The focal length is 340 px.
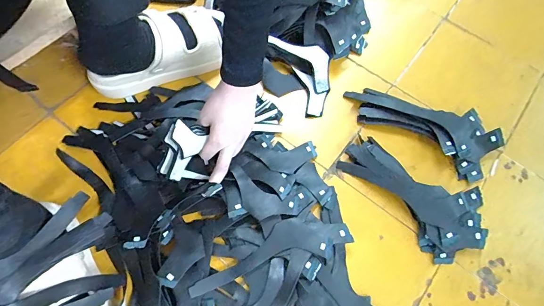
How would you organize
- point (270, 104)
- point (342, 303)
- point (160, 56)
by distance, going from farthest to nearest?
point (270, 104), point (160, 56), point (342, 303)

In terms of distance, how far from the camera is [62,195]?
492 millimetres

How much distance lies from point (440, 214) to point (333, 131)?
0.199 metres

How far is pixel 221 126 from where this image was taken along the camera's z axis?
18.10 inches

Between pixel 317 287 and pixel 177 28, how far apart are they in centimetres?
42.3

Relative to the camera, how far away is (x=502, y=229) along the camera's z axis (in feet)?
1.648

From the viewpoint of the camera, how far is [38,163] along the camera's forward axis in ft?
1.655

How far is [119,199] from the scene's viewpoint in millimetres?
489

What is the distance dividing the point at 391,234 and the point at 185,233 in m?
0.289

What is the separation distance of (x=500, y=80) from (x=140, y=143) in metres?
0.593

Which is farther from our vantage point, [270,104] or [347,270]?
[270,104]

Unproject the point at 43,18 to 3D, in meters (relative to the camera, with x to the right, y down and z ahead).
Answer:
(-0.314, -0.186, 0.467)

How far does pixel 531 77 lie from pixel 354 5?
33.3cm

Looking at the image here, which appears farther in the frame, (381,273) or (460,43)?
(460,43)

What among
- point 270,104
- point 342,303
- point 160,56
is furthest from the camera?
point 270,104

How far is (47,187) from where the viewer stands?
493mm

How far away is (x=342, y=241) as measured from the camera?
0.461 meters

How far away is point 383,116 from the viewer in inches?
20.90

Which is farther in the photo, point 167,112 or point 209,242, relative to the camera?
point 167,112

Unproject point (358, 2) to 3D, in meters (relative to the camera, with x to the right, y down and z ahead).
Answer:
(0.151, -0.263, 0.591)

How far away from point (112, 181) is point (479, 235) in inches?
20.60

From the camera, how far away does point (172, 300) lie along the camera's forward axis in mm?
426

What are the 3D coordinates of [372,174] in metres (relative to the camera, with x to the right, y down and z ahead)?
(0.149, 0.032, 0.502)
